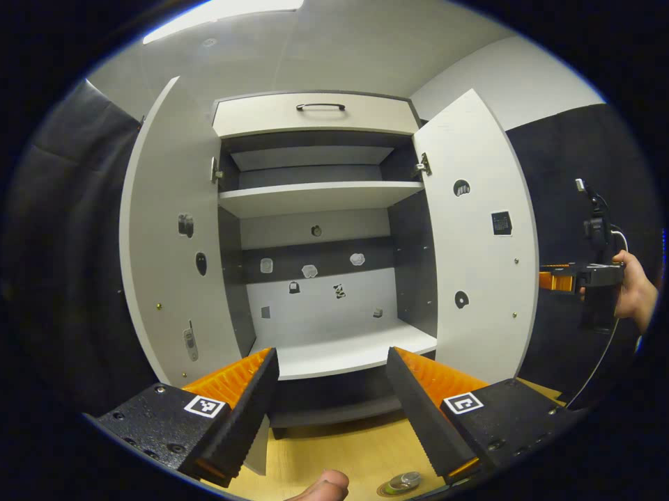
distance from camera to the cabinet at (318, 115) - 16.7 in
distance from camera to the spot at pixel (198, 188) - 11.7 in
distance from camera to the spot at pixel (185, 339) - 8.0 in
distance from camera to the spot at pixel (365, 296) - 28.4 in
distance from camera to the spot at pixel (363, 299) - 28.3 in
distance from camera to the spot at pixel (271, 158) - 23.3 in
